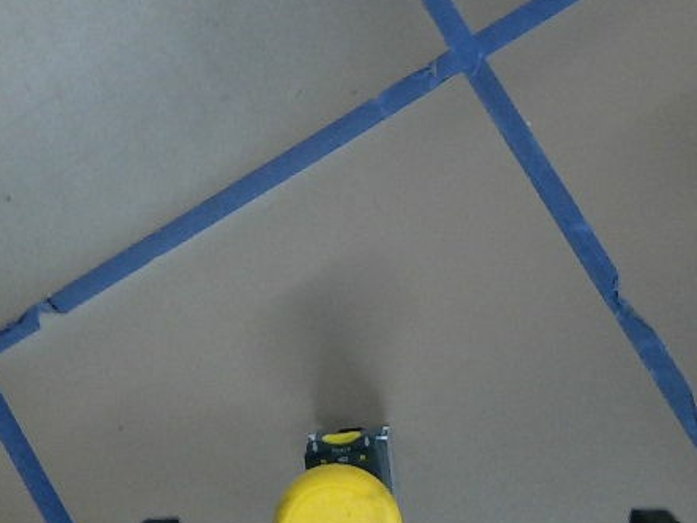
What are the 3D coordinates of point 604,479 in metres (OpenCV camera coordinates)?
(0.098, 0.083, 0.280)

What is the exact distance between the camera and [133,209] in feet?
1.00

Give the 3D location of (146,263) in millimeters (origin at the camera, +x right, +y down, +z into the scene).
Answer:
(-83, 1, 302)

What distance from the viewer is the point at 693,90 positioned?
280 millimetres

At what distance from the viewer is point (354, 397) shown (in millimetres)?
291

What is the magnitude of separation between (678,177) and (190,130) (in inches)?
7.59

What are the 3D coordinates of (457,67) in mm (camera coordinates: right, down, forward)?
(43, -77, 291)

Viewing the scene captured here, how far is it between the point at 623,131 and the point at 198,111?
0.553 ft

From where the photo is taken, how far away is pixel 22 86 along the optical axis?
31.1cm

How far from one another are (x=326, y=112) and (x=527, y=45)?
0.08m

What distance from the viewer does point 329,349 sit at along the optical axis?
29.3 cm

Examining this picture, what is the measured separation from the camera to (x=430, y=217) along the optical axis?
0.29m

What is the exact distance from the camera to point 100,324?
30.4 centimetres

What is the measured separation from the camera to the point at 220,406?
297mm

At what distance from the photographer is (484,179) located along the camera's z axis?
28.8 cm

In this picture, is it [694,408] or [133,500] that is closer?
[694,408]

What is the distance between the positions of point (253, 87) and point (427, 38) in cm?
7.2

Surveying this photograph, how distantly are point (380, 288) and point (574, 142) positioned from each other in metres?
0.09

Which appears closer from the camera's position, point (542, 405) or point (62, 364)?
point (542, 405)

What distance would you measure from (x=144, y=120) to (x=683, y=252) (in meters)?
0.22
